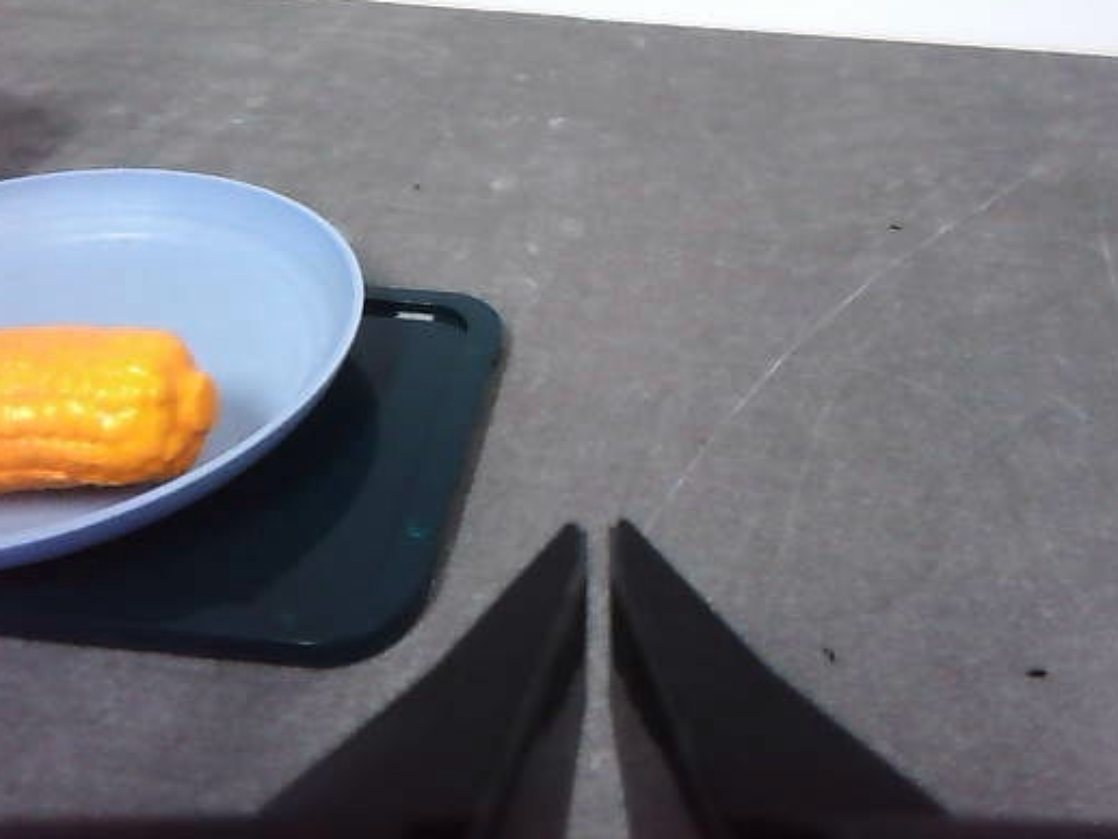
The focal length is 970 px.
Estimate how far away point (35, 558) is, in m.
0.239
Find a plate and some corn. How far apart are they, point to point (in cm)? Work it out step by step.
Plate: at (210, 264), depth ≈ 37.1 cm
Corn: at (35, 414), depth ≈ 25.0 cm
Offset in the image plane ≈ 4.5 cm
Depth offset = 37.1 - 25.0 = 12.1 cm
Straight-line distance = √(offset in the image plane² + depth offset²) = √(4.5² + 12.1²) = 12.9 cm
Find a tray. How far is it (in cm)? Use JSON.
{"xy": [349, 539], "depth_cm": 27.1}
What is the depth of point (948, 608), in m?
0.265
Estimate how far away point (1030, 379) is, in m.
0.354
